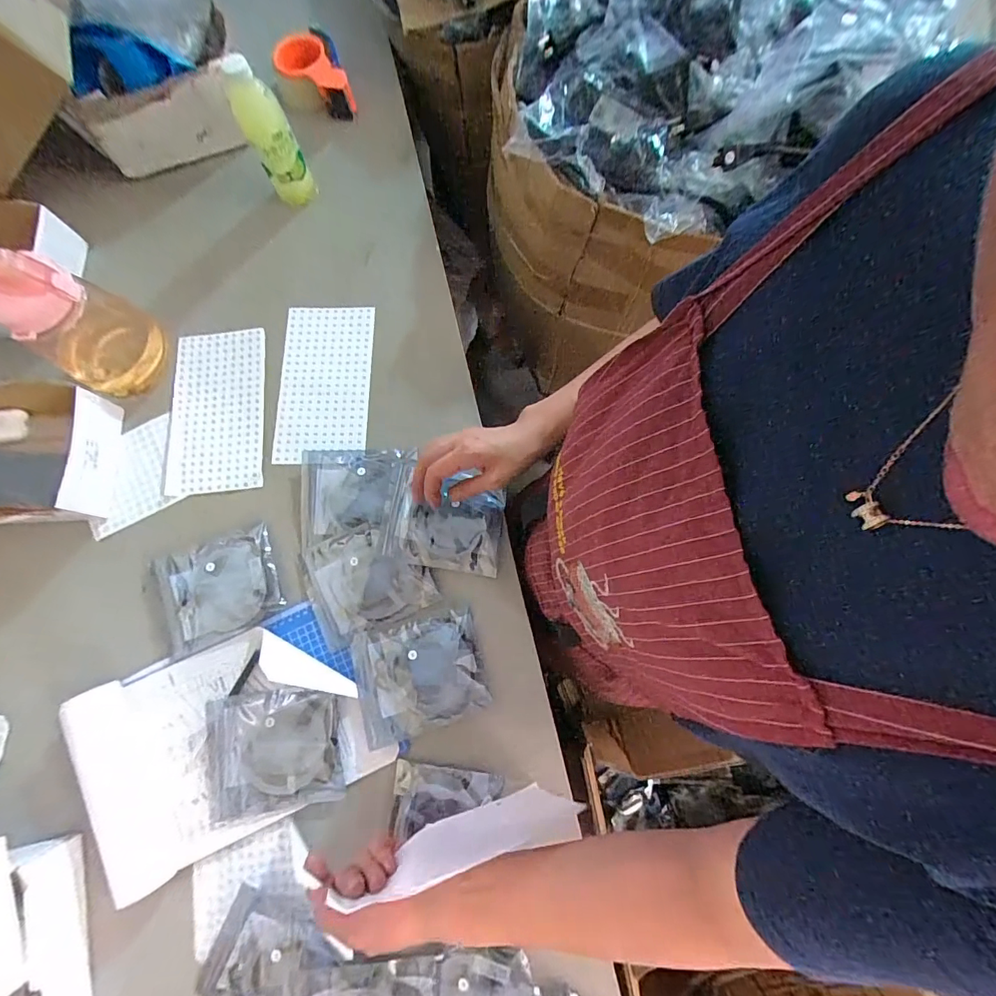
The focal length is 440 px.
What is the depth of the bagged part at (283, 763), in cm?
50.4
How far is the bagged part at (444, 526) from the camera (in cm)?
55.7
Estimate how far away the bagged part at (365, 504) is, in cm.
56.9
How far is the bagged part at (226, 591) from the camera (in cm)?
55.4
